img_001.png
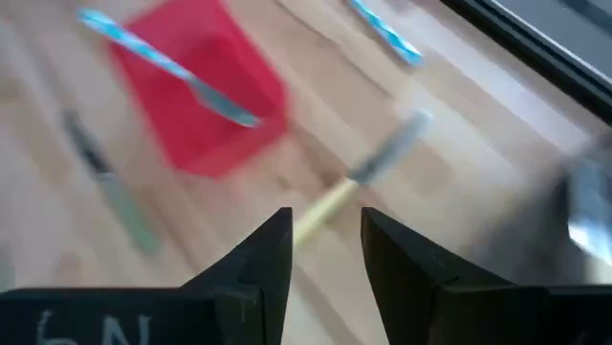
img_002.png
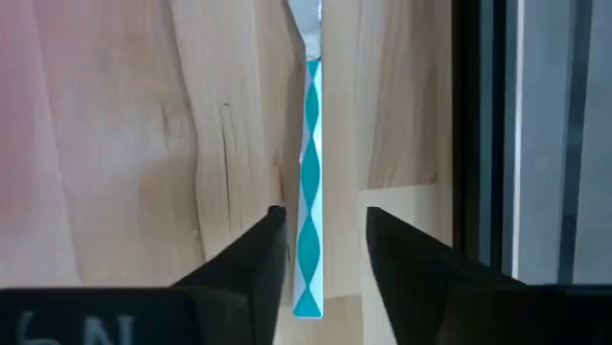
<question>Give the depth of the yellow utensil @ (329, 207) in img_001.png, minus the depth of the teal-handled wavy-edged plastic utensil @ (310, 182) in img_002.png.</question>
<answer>157 mm</answer>
